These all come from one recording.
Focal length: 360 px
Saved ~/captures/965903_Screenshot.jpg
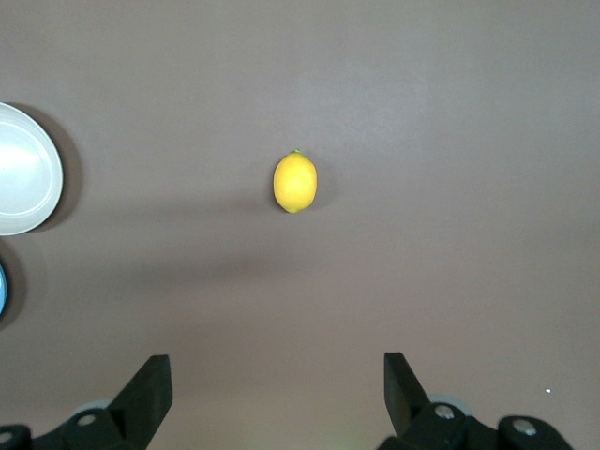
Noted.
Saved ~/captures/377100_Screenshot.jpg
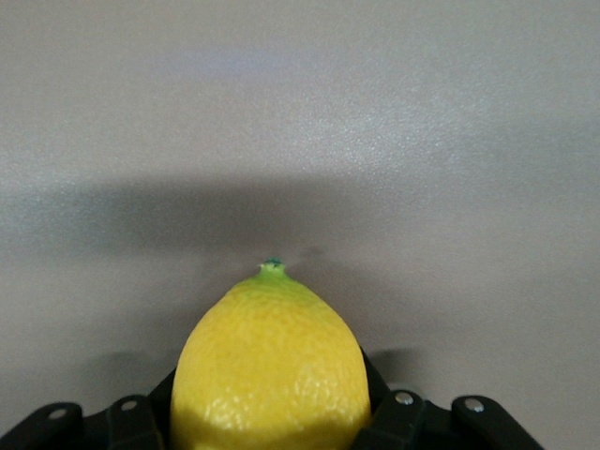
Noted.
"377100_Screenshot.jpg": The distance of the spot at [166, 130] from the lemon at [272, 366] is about 91 mm.
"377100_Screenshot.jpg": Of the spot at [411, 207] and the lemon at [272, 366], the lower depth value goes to the lemon at [272, 366].
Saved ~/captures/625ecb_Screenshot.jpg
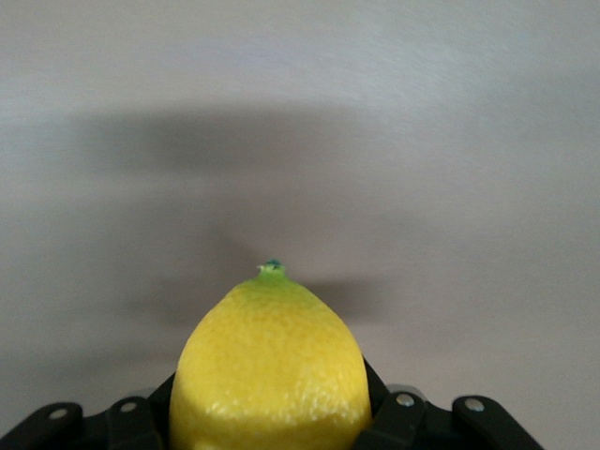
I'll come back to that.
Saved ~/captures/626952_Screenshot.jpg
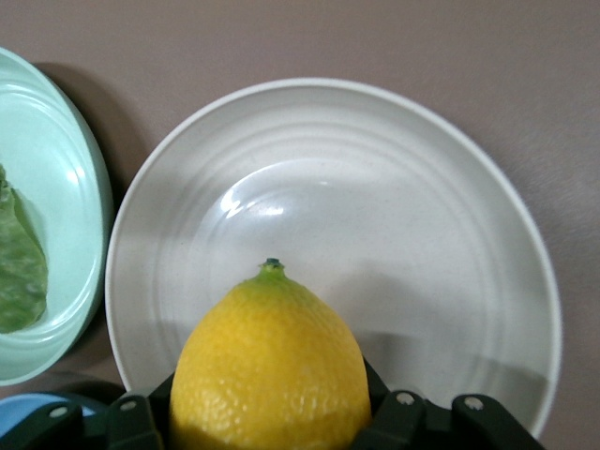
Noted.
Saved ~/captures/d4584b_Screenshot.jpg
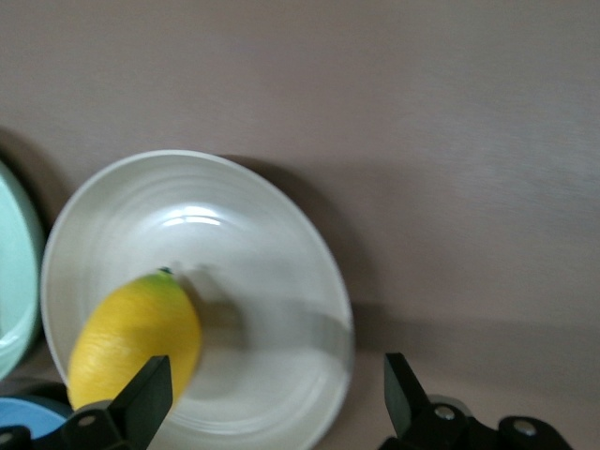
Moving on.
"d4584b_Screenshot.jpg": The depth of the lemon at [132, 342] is 181 mm.
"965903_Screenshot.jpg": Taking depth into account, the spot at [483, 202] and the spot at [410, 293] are 189 mm apart.
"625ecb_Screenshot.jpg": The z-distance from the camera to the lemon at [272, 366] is 95 mm.
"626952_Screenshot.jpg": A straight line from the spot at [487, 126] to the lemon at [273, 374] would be 130 mm long.
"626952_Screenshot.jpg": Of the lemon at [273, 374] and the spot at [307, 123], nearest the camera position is the lemon at [273, 374].
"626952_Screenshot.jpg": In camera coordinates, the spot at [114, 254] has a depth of 184 mm.
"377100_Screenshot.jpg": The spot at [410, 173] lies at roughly 135 mm from the camera.
